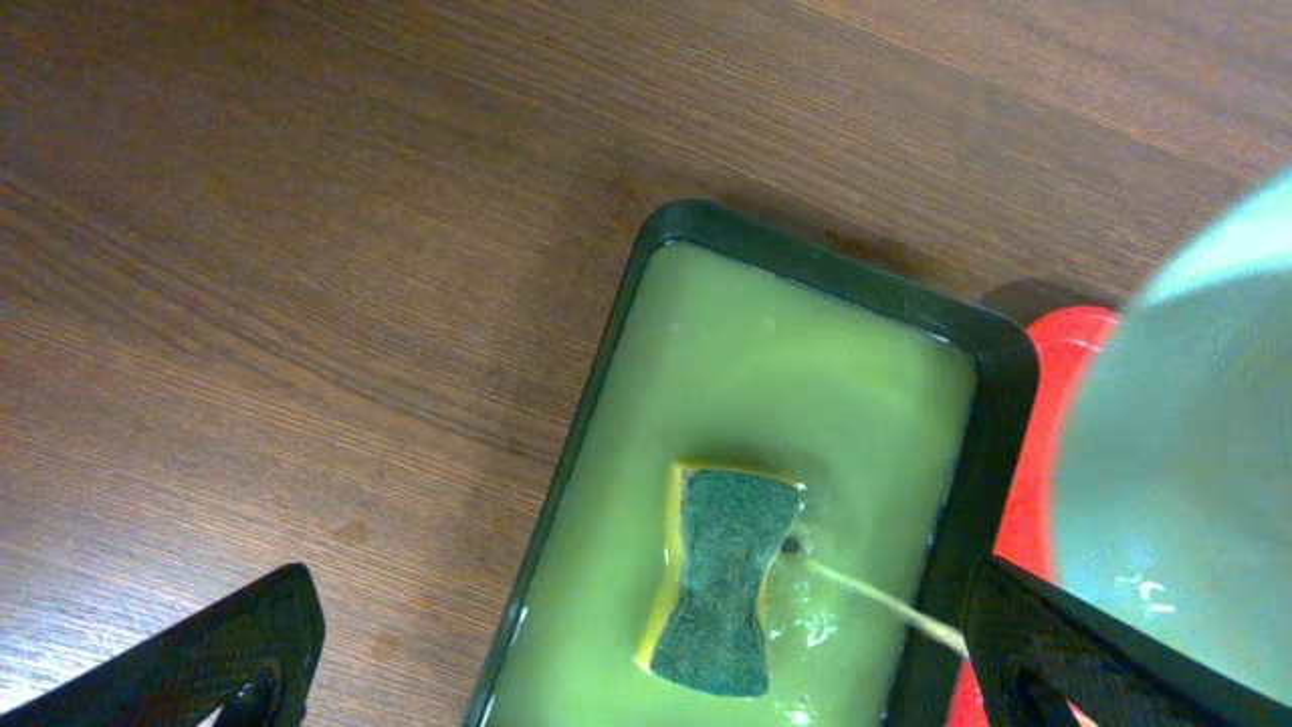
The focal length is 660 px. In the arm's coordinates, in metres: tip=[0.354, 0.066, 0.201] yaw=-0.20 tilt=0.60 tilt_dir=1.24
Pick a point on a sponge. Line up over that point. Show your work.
Sponge: pixel (733, 507)
Spot straight below the gripper: (604, 502)
Error right in the picture: about 0.054 m
Error up in the picture: about 0.000 m
Picture right, in the arm's axes = (cos(yaw), sin(yaw)) = (cos(-0.20), sin(-0.20)) = (0.980, -0.199)
Picture up, in the arm's axes = (-sin(yaw), cos(yaw)) = (0.199, 0.980)
Move = error right * picture right + error up * picture up = 0.054 * (0.980, -0.199) + 0.000 * (0.199, 0.980) = (0.053, -0.011) m
Target = tip + move = (0.354, 0.066) + (0.053, -0.011) = (0.407, 0.055) m
Length of the move = sqrt(0.053^2 + (-0.011)^2) = 0.054 m
Already lined up (within 0.02 m)? 0.054 >= 0.02, so no
